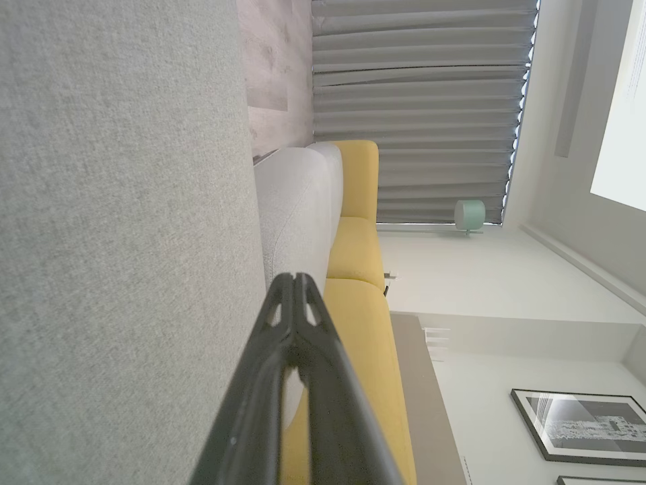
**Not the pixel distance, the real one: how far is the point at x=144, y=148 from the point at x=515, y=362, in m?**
Looks like 2.39 m.

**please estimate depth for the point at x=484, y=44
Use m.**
Close to 3.22 m.

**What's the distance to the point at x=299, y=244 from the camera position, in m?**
About 0.77 m from the camera.

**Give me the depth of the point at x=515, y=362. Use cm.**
204 cm, roughly.

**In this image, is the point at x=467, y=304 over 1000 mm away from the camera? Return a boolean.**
true

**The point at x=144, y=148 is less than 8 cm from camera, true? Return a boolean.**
false

